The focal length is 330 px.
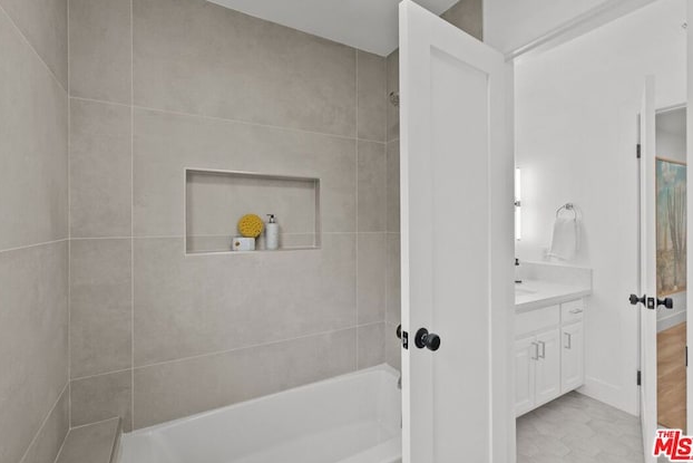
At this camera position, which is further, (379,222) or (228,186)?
(379,222)

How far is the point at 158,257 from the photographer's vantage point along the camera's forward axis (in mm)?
1587

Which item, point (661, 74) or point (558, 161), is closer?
point (661, 74)

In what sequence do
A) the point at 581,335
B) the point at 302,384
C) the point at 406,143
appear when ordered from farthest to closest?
the point at 581,335 > the point at 302,384 > the point at 406,143

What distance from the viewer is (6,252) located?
85cm

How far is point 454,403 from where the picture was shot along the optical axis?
1.22 metres

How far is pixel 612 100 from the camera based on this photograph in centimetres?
233

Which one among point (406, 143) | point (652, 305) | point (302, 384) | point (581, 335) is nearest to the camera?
point (406, 143)

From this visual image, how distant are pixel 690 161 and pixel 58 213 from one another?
2.12 meters

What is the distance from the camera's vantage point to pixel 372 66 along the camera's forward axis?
7.17 feet

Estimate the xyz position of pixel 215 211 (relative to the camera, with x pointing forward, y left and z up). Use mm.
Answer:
(1783, 703, 109)

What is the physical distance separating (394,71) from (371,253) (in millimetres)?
1204

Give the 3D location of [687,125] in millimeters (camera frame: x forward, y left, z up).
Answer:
(945, -990, 307)

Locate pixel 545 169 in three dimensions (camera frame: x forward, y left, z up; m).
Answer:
(2.94, -1.78, 0.56)

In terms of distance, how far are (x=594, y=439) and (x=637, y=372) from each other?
0.55 m

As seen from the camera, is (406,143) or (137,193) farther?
(137,193)

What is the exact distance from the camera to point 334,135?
2.04 metres

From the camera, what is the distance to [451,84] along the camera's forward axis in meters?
1.21

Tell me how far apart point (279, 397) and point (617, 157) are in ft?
9.06

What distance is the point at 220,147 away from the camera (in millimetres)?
1719

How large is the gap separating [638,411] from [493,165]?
217 centimetres

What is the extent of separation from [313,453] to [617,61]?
3.19 m

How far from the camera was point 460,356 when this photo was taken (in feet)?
4.07
